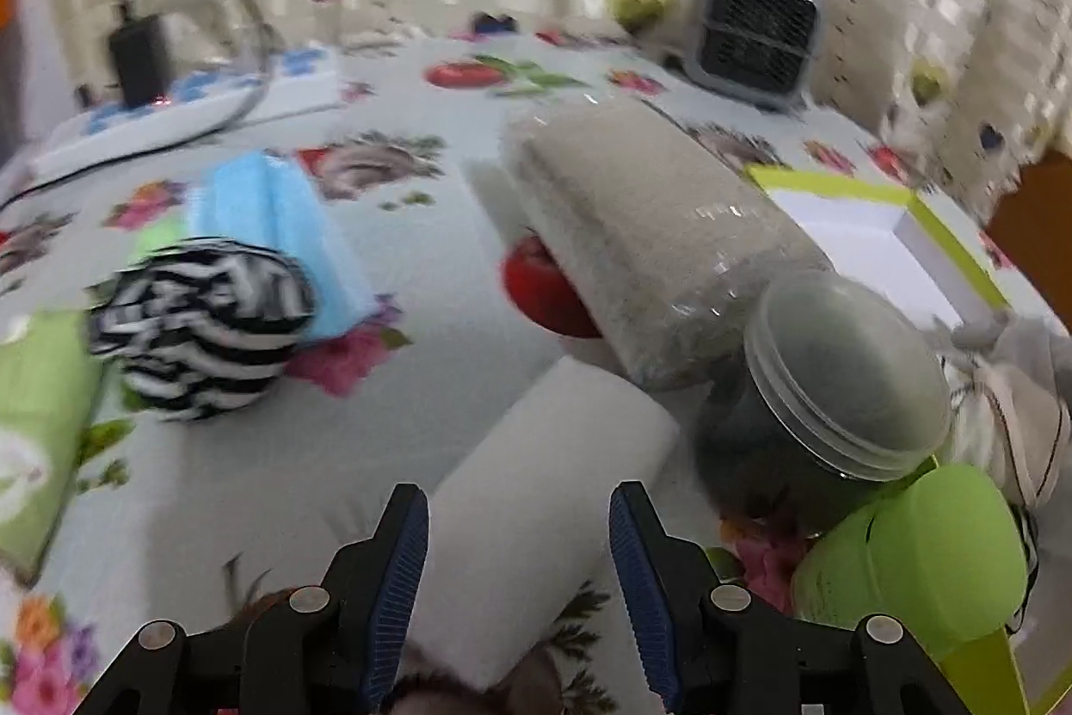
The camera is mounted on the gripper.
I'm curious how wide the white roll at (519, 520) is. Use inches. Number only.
1.9
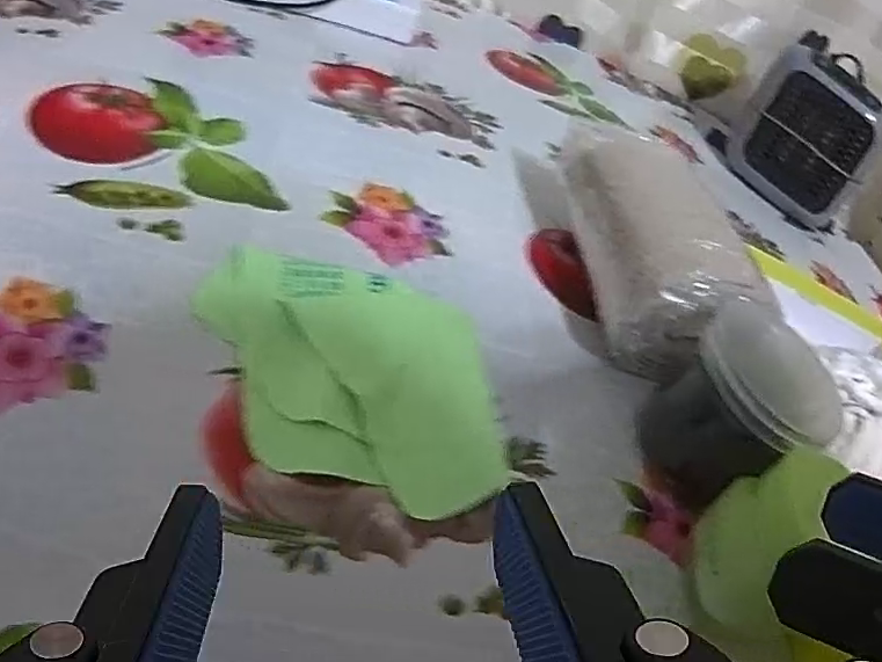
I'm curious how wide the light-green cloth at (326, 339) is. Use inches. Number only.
4.1
